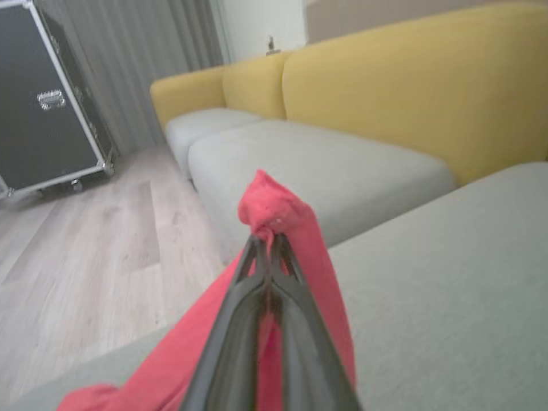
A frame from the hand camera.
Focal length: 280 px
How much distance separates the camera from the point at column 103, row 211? ~1.72 m.
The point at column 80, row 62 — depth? ~2.74 m.
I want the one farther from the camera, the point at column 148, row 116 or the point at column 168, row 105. The point at column 148, row 116.
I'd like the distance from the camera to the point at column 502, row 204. ~0.45 m.
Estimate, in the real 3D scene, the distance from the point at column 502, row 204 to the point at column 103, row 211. ~1.93 m.
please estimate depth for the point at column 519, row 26 ~0.61 m.
